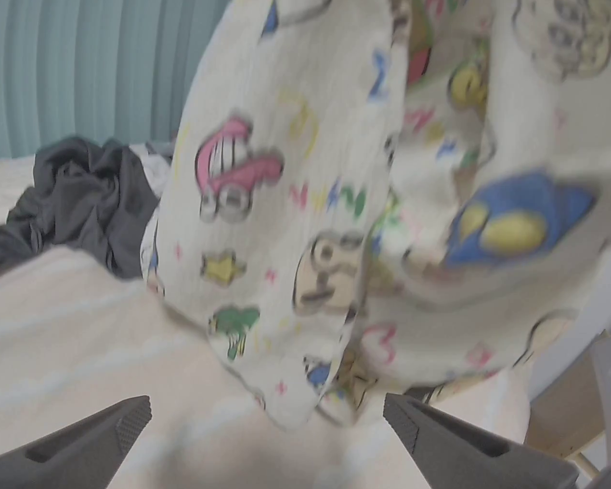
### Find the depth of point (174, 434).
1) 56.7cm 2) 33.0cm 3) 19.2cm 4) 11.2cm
4

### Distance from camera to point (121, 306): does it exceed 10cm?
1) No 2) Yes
2

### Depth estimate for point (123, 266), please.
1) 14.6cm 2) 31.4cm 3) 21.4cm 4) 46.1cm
3

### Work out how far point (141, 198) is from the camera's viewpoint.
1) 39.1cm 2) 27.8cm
2

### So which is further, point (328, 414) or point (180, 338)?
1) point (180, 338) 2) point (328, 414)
1

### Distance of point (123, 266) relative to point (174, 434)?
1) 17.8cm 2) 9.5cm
1

